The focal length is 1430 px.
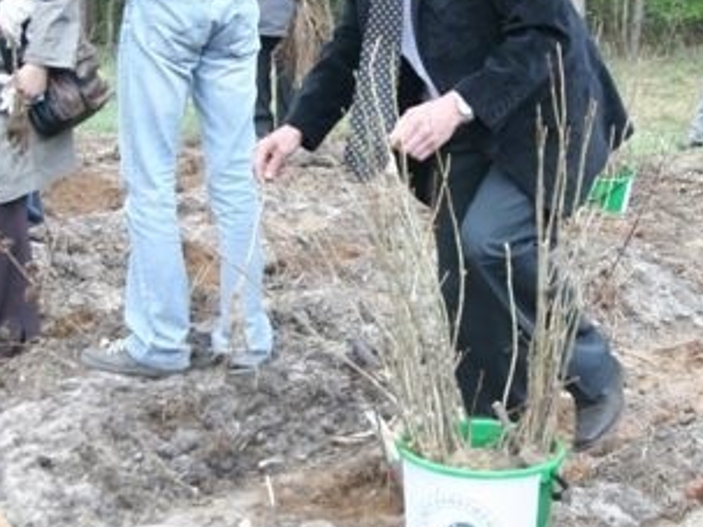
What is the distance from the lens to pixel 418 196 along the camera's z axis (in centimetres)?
379

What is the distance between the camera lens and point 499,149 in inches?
138

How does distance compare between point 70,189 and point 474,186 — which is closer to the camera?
point 474,186

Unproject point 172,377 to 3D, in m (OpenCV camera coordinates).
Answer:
(-0.56, 0.36, 4.59)

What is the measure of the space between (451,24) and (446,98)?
235mm

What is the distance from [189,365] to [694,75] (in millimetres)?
12949

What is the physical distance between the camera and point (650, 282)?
19.8 feet

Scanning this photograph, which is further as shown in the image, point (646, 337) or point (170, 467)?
point (646, 337)

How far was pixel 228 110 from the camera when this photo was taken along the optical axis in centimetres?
455

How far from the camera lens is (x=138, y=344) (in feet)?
15.0

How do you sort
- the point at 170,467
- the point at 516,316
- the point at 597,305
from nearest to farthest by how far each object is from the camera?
the point at 516,316 → the point at 170,467 → the point at 597,305

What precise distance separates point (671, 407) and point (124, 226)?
2801 millimetres

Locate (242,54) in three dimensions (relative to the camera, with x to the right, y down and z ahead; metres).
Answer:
(-0.35, -0.67, 4.56)

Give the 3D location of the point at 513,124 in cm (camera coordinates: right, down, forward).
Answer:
(40, -34, 349)

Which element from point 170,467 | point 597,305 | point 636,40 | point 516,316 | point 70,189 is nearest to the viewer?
point 516,316

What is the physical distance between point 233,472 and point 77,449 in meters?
0.44

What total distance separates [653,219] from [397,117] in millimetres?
3850

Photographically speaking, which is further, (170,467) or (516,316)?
(170,467)

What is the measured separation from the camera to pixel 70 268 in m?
5.77

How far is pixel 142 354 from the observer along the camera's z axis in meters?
4.57

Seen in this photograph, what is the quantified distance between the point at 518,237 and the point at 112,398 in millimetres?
1489

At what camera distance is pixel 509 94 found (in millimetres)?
3387

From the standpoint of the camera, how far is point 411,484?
297 cm
